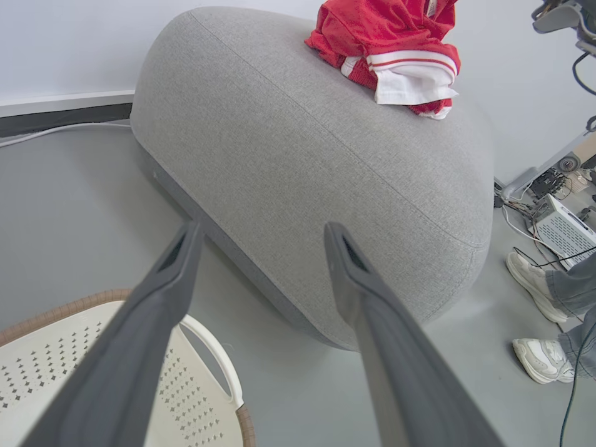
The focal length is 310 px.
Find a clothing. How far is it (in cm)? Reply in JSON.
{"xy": [384, 36], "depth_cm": 39.7}
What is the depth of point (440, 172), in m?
0.370
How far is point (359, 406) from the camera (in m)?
0.511
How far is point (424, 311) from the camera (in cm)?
35.7
